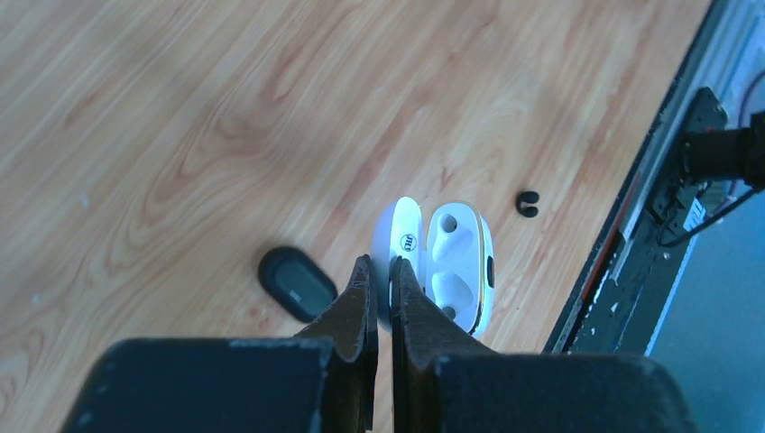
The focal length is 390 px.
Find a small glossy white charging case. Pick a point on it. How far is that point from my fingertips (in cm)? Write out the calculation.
Where the fingertips would meet: at (385, 266), depth ≈ 14.9 cm
Small glossy white charging case: at (453, 262), depth ≈ 14.7 cm
Ahead = object depth − fingertip depth = 14.7 − 14.9 = -0.2 cm
Right of the fingertips ≈ 2.5 cm
Down from the fingertips ≈ -0.2 cm
Total distance = √(ahead² + right² + down²) = √((-0.2)² + 2.5² + (-0.2)²) = 2.5 cm
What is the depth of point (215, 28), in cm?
27.1
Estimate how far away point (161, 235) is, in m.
0.26
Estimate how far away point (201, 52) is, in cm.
26.8
